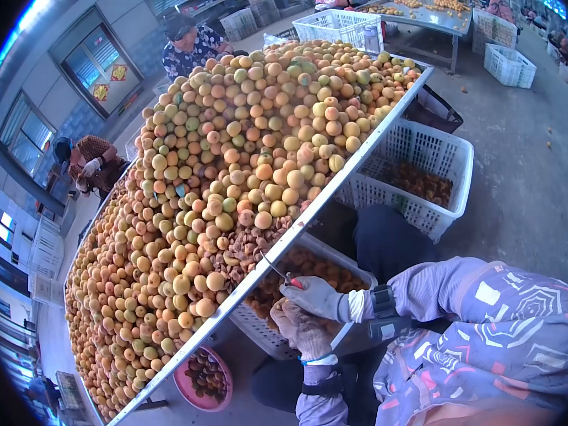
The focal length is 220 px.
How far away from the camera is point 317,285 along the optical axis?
380 mm

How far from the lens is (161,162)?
56.4 cm

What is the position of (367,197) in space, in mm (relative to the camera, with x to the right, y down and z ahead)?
(314, -59, 783)

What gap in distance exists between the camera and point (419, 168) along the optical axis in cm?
86.4

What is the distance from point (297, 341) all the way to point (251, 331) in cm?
32.4

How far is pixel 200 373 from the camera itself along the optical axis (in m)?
0.76

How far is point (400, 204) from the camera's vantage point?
681 millimetres

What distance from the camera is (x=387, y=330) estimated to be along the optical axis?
270 mm

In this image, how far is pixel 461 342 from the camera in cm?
16.4

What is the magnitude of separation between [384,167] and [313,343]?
0.92 metres

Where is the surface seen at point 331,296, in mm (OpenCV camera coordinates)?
(81, 146, 354)

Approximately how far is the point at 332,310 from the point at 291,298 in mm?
75

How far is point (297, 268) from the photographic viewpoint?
30.32 inches

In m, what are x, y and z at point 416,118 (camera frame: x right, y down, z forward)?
(0.565, -0.408, 0.750)

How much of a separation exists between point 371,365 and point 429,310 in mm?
169

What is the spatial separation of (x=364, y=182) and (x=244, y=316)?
0.63 meters

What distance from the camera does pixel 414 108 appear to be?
75.9 cm
